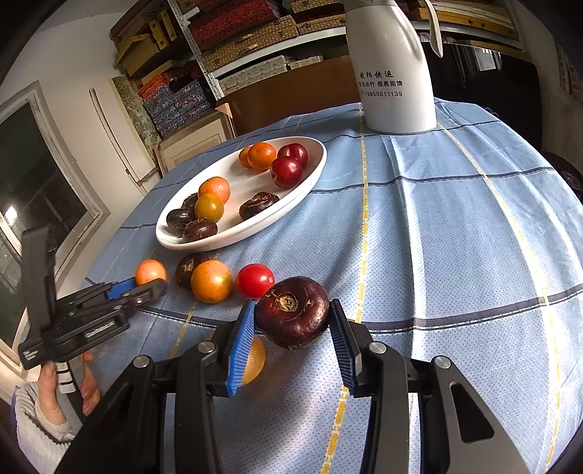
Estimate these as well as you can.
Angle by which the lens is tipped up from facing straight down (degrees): 50
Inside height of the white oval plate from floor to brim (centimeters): 3.2
